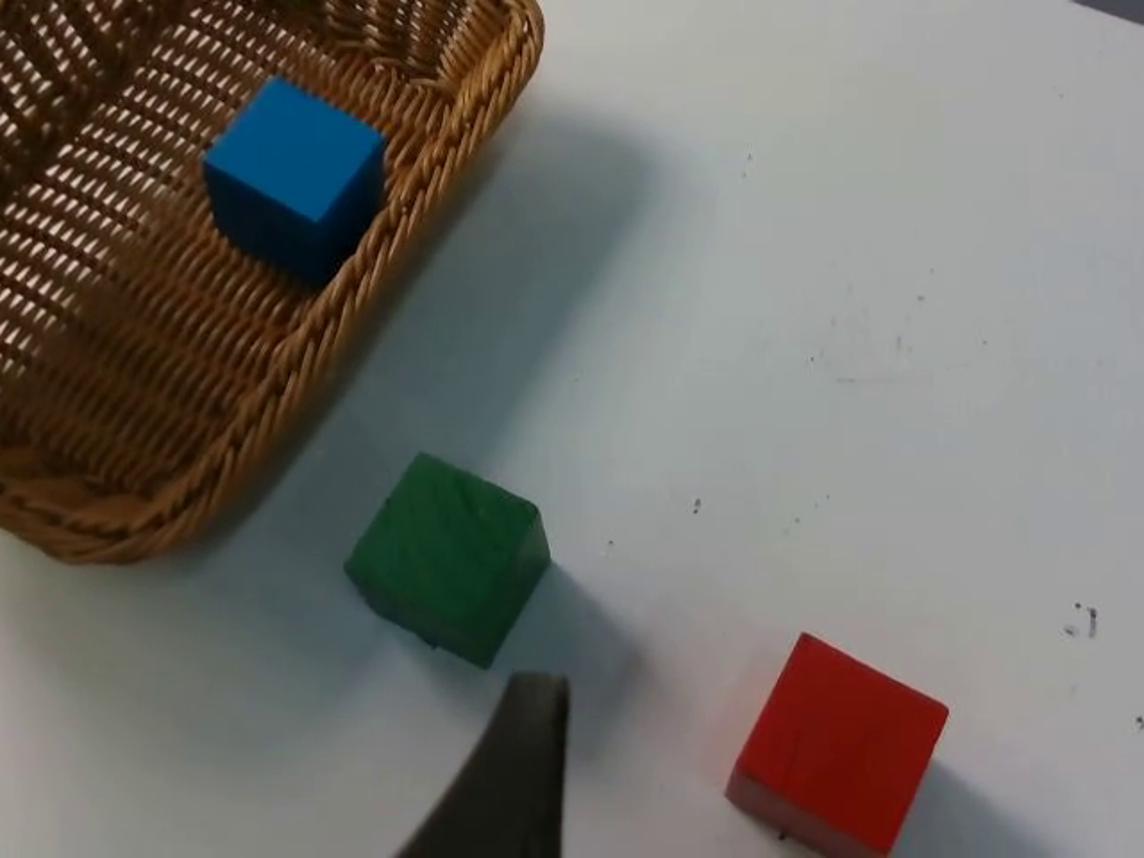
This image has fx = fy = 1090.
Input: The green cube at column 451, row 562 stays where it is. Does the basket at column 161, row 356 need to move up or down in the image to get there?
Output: Down.
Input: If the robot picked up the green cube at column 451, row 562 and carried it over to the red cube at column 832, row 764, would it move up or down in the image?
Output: Down.
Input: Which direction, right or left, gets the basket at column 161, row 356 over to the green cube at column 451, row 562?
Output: Right.
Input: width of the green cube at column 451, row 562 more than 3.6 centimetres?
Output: Yes.
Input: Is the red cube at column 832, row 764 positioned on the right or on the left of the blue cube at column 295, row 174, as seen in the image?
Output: Right.
